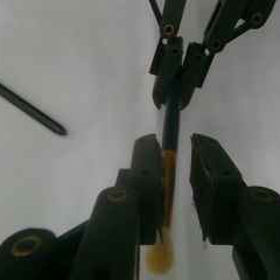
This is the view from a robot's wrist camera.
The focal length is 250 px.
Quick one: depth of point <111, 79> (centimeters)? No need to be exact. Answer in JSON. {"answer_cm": 20}
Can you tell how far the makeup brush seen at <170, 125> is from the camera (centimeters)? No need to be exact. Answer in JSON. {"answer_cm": 11}
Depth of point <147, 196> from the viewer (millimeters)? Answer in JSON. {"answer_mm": 74}
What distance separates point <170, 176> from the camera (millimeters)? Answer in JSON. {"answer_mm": 94}
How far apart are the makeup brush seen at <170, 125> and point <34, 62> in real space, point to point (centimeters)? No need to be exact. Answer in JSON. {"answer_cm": 14}
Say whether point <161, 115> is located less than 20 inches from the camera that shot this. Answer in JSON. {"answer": true}
